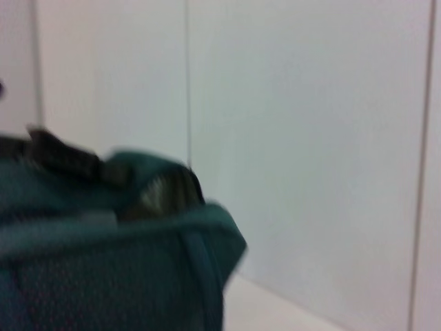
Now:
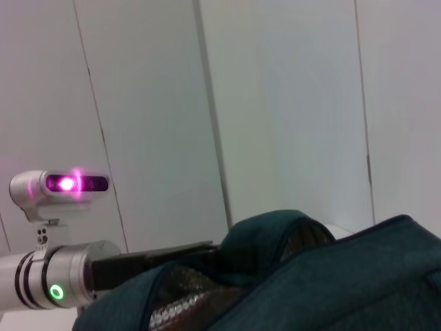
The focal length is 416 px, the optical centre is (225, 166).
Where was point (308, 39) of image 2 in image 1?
[135, 36]
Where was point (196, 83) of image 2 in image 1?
[13, 72]
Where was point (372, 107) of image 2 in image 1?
[189, 105]
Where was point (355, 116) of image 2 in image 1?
[173, 114]
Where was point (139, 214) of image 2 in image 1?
out of view
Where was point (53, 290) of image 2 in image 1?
out of view
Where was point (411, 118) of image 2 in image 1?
[220, 117]
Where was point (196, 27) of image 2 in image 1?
[18, 13]
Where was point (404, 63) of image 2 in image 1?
[216, 66]
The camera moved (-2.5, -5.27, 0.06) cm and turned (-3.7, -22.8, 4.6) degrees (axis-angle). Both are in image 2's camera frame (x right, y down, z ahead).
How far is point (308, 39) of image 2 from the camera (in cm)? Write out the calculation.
In image 1: (135, 36)
Lens distortion: small
Without the rotation = (135, 36) rotated by (3.7, 22.8, -4.6) degrees = (291, 8)
Shift in y = 8 - 39 = -31 px
Pixels from centre = 8 - 166 = -158 px
Depth = (focal length * move down - pixels from centre * move ahead) / shift = (416 * (-5.27) - (-158) * 0.06) / (-31) = (-2192.32 - (-9.48)) / (-31) = -2182.84 / (-31) = 70.4 cm
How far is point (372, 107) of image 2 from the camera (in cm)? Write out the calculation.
In image 1: (189, 105)
Lens distortion: small
Without the rotation = (189, 105) rotated by (3.7, 22.8, -4.6) degrees = (353, 70)
Shift in y = 70 - 107 = -37 px
Pixels from centre = 70 - 166 = -96 px
Depth = (focal length * move down - pixels from centre * move ahead) / shift = (416 * (-5.27) - (-96) * 0.06) / (-37) = (-2192.32 - (-5.76)) / (-37) = -2186.56 / (-37) = 59.1 cm
